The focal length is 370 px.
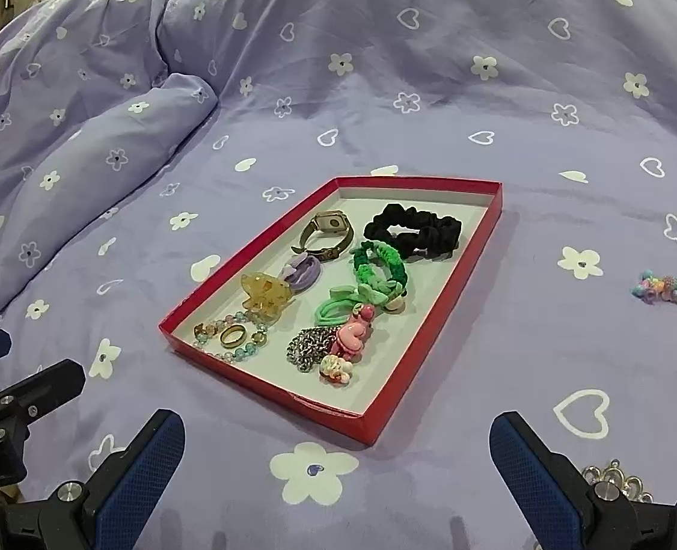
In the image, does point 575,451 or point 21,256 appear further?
point 21,256

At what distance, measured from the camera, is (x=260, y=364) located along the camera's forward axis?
0.857 feet

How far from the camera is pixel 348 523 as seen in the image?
0.459 ft

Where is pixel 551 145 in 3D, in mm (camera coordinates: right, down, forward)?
(275, -173, 405)

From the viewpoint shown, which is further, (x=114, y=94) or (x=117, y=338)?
(x=114, y=94)

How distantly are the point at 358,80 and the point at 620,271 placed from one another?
19.40 inches

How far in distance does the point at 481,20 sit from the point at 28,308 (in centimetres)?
81.1

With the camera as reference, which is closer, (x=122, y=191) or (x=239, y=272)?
(x=239, y=272)

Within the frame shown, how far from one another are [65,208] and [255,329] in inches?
20.06

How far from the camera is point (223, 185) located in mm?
546

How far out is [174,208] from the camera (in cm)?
53.3

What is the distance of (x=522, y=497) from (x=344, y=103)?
60.2 cm

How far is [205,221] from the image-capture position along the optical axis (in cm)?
47.3

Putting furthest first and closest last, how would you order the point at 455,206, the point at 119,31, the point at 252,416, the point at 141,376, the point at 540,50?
the point at 119,31
the point at 540,50
the point at 455,206
the point at 141,376
the point at 252,416

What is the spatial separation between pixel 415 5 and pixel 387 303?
50.5cm

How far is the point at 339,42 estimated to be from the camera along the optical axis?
0.547 metres

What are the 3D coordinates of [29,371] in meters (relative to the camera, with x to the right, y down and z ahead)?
(-0.368, 0.105, 0.314)

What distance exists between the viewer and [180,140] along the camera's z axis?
2.364 ft

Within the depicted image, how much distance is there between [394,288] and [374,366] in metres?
0.065

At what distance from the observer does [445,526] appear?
0.132 metres

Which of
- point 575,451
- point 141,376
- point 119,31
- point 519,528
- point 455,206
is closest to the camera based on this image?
point 519,528

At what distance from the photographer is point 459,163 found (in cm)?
43.1

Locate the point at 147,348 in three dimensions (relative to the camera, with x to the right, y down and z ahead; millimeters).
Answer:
(-169, 63, 292)
